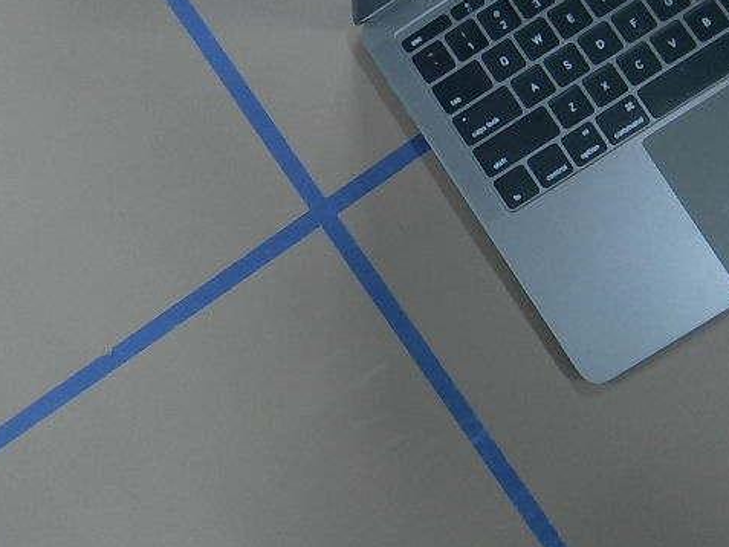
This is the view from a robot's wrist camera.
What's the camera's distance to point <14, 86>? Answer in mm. 367 mm.
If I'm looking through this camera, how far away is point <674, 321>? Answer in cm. 35.3 cm.
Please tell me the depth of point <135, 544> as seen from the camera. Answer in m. 0.361 m.
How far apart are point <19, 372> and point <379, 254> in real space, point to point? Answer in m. 0.199 m.
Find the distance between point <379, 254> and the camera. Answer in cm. 36.1 cm.
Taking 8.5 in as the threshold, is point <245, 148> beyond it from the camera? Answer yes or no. Yes.
